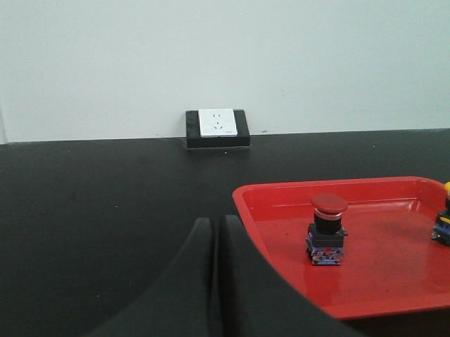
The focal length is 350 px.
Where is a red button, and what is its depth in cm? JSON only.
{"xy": [327, 203], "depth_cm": 38.5}
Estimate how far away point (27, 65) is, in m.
0.781
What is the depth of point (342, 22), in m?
0.829
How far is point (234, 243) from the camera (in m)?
0.096
